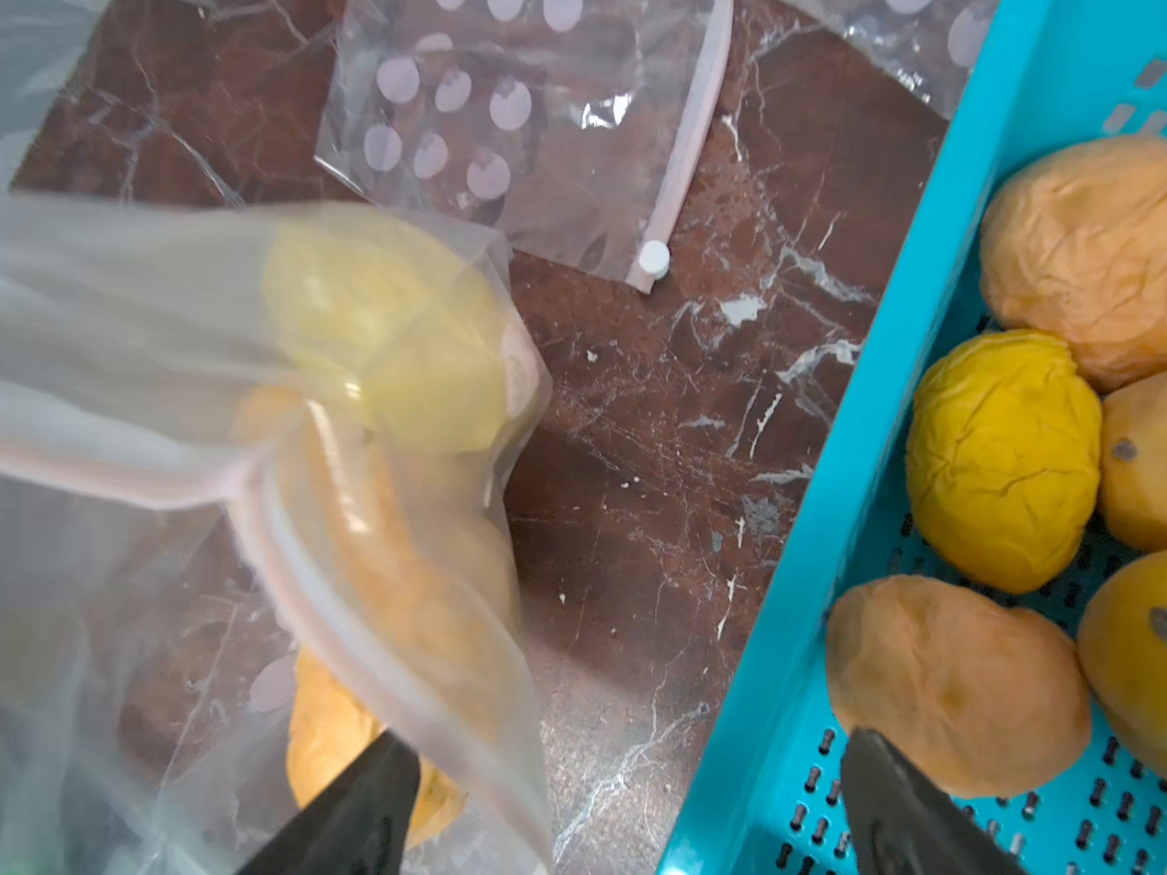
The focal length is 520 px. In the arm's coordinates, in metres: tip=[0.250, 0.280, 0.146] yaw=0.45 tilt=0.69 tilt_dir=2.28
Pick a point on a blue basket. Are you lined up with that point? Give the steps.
Blue basket: at (1139, 862)
Going straight down, the gripper lands at: (695, 644)
Error right in the image ~ 0.159 m
Error up in the image ~ -0.066 m
Image right, in the arm's axes = (cos(yaw), sin(yaw)) = (cos(0.45), sin(0.45)) = (0.900, 0.435)
Image up, in the arm's axes = (-sin(yaw), cos(yaw)) = (-0.435, 0.900)
Move = error right * image right + error up * image up = 0.159 * (0.900, 0.435) + (-0.066) * (-0.435, 0.900) = (0.172, 0.010) m
Target = tip + move = (0.250, 0.280) + (0.172, 0.010) = (0.422, 0.290) m
Length of the move = sqrt(0.172**2 + 0.010**2) = 0.172 m
Lined up (within 0.02 m)? 0.172 >= 0.02, so no
